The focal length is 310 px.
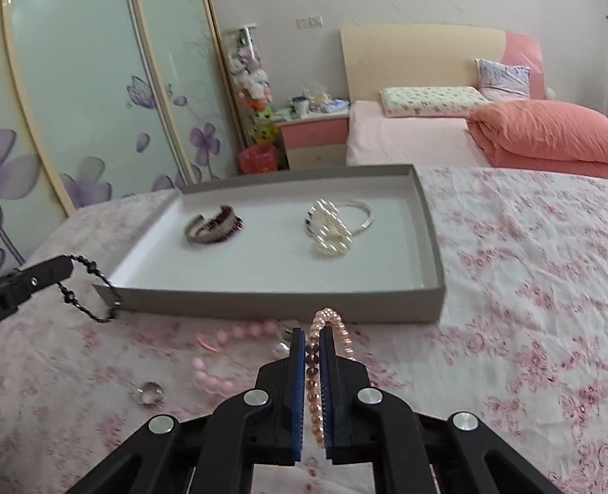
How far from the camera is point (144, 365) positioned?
0.217m

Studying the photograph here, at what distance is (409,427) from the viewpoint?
2.28 inches

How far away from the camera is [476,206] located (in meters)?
0.307

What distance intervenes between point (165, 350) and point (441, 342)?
0.215 m

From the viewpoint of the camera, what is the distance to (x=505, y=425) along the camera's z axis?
129mm

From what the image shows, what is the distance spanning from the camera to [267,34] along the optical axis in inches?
71.45

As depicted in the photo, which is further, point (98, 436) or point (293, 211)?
point (293, 211)

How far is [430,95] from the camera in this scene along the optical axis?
1.586 m

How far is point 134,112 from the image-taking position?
1.220 m

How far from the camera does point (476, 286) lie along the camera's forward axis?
22.0 centimetres

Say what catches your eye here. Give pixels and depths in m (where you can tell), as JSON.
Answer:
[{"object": "pink bead bracelet", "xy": [223, 360]}, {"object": "silver ring", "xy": [150, 393]}, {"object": "peach pearl bracelet", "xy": [338, 327]}, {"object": "tray", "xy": [263, 299], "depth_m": 0.214}]

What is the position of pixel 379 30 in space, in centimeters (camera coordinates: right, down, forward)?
(49.0, -145.2, 163.7)

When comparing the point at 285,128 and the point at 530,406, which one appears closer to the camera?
the point at 530,406

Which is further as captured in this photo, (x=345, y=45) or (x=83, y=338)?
(x=345, y=45)

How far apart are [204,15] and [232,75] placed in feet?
1.826

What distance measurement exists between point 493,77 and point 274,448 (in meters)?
2.248

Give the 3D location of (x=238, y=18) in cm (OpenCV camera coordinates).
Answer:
(-48.8, -167.0, 174.6)

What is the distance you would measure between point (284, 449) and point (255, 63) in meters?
2.196
